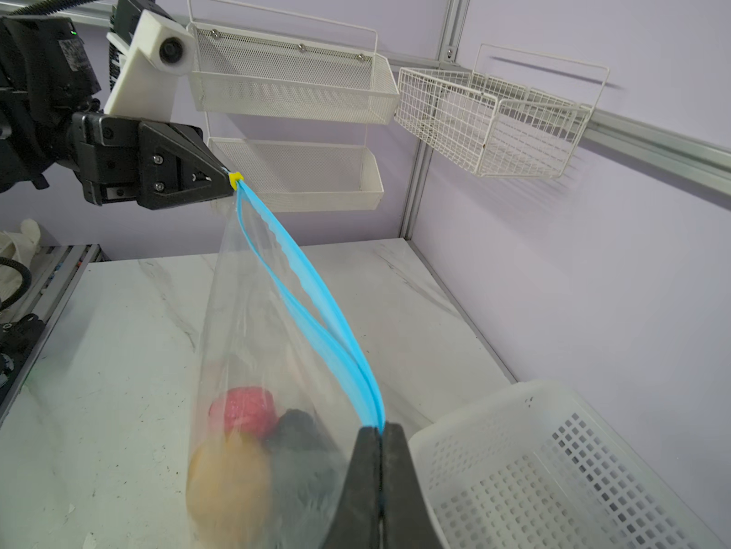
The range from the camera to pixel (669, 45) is 30 cm.
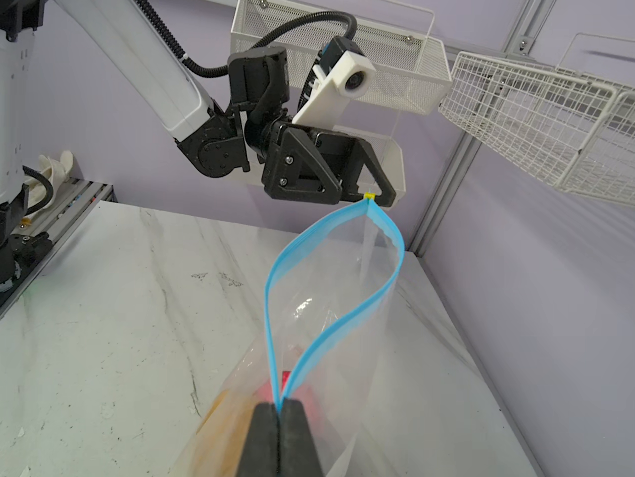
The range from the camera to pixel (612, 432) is 43 cm.
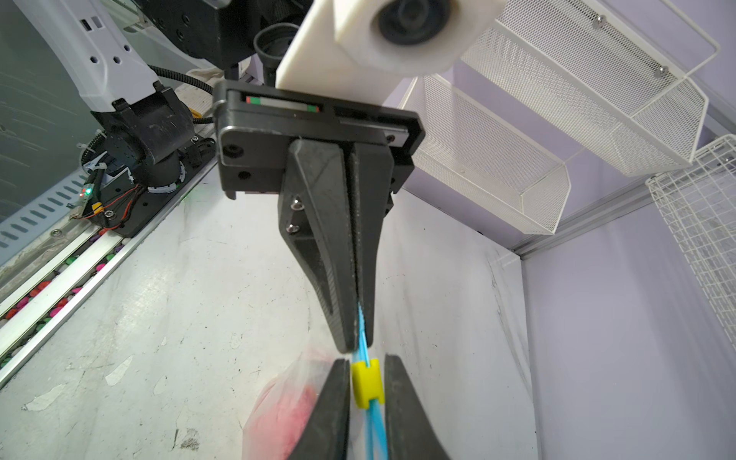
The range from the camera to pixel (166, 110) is 31 cm.
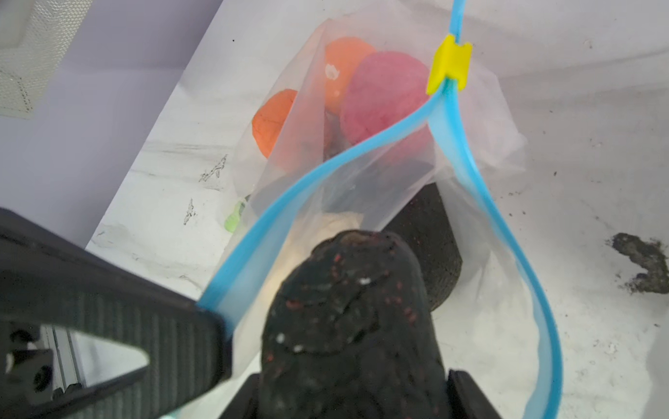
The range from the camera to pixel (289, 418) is 6 cm.
